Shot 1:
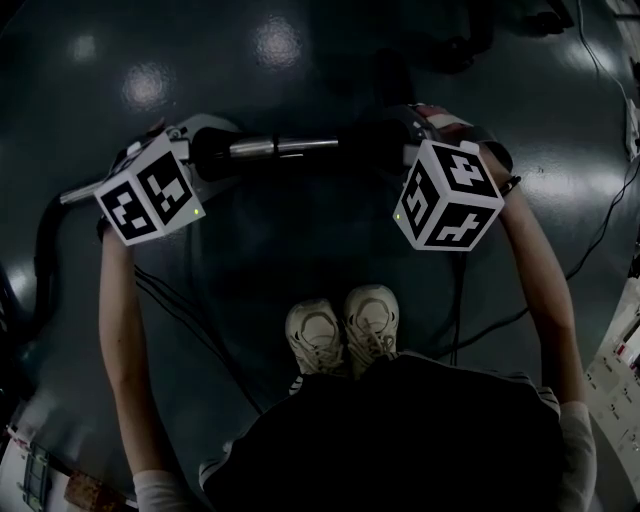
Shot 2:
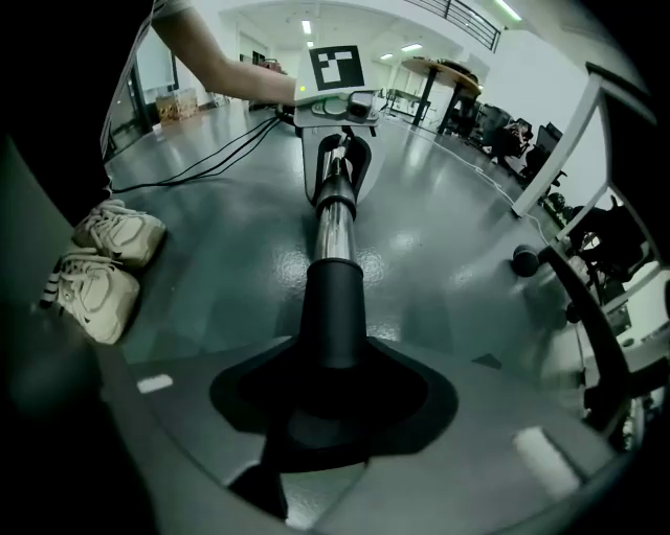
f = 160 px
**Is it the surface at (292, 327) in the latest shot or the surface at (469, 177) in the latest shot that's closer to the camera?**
The surface at (292, 327) in the latest shot.

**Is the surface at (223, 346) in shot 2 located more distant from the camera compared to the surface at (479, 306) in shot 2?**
No.

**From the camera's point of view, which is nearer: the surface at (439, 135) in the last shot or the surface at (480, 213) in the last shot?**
The surface at (480, 213) in the last shot.

